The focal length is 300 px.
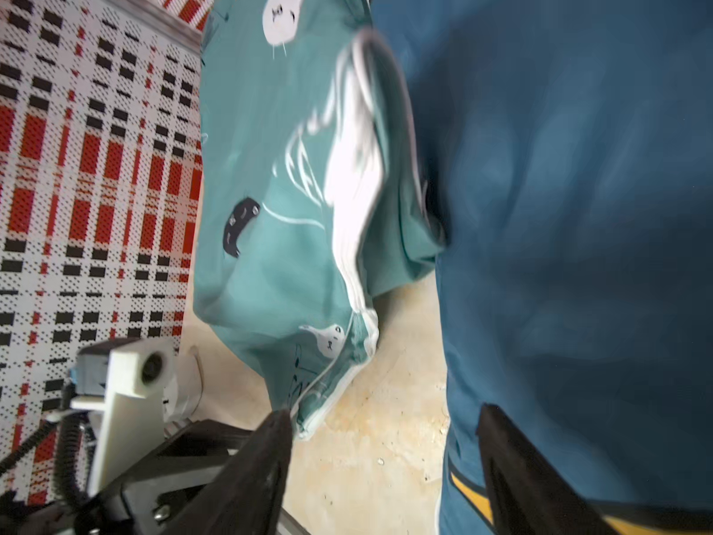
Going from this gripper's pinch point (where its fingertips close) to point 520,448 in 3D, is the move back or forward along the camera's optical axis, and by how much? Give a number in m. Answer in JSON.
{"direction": "back", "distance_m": 0.023}

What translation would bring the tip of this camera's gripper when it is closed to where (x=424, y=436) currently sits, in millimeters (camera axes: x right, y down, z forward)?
(51, 83, 156)

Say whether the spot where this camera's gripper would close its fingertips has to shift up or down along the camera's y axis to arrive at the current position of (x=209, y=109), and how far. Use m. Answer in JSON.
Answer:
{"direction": "up", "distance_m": 0.254}

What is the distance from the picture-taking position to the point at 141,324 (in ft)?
2.192

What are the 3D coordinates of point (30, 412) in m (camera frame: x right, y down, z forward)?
(-0.553, 0.230, 0.554)

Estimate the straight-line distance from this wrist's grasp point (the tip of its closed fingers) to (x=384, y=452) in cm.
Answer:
21.1

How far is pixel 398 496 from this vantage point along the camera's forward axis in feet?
0.853

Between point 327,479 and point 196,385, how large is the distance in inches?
12.94

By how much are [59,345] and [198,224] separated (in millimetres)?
320

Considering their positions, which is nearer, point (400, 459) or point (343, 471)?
point (400, 459)

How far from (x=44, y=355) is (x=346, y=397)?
0.588m

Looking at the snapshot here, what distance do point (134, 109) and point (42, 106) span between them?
13.4 cm

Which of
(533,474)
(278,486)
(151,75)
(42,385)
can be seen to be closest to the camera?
(533,474)

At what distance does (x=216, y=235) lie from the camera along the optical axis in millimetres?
328

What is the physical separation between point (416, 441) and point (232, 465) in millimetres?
220

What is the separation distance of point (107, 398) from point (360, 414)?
19.8 cm

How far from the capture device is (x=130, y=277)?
0.651 m

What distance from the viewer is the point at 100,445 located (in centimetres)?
19.9

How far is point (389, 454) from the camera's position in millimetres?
271

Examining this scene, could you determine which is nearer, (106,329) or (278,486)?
(278,486)

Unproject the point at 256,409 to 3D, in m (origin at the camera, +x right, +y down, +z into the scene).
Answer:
(-0.137, 0.183, 0.427)

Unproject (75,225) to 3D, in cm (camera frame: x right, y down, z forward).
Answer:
(-51.4, -7.2, 58.6)

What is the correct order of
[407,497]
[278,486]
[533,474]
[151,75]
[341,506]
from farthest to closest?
[151,75], [341,506], [407,497], [278,486], [533,474]

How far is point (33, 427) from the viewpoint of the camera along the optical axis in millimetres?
556

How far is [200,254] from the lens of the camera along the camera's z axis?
356mm

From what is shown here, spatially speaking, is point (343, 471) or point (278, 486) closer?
point (278, 486)

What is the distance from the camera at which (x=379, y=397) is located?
11.25 inches
